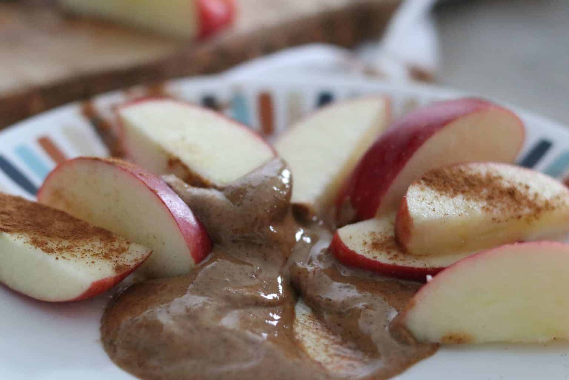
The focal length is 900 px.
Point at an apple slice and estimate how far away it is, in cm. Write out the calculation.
Position in the image: (427, 151)
Edge pixels: (337, 201), (511, 112)
Size in the image = sqrt((511 - 337)^2 + (201 - 112)^2) = 195 px
Real size ≈ 6.3 cm
Distance from the camera = focal length * real size / size in the image = 900 * 6.3 / 195 = 29.1 cm
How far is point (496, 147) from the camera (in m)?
0.30
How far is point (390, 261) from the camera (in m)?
0.27
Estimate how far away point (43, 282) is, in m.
0.26
